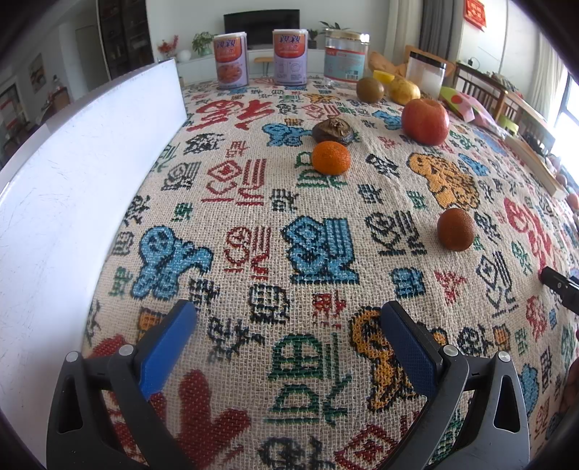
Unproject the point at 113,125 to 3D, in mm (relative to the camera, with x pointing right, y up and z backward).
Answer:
(-139, 91, -120)

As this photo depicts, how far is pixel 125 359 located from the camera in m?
0.056

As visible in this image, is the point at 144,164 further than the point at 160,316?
Yes

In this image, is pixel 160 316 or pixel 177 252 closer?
pixel 160 316

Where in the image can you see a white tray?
(72, 188)

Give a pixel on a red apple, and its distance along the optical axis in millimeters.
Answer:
(425, 121), 198 millimeters

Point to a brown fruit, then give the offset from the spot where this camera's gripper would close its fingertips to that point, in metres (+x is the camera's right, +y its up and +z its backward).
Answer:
(455, 229), offset (0.114, 0.042, 0.011)

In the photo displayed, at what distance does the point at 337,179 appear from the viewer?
17.7 cm

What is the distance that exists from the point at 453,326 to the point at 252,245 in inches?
5.39

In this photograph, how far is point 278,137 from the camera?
0.220 meters

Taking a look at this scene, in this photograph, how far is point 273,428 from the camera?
76mm

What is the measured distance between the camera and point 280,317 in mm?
111

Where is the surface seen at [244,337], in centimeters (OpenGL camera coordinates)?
(-2.2, -4.9, -10.4)

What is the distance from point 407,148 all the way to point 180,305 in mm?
266

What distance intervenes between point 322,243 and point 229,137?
0.167 meters

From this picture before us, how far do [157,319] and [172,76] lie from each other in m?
0.273

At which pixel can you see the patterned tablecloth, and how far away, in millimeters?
[253, 203], 161 millimeters

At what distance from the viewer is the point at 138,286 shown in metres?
0.118

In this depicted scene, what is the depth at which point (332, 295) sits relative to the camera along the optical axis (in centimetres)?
11.8

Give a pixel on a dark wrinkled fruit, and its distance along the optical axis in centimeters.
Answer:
(333,131), 19.0 centimeters

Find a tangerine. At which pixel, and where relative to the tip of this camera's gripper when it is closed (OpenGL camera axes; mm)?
(331, 157), offset (35, 99, -34)

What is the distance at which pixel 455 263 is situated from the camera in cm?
12.8
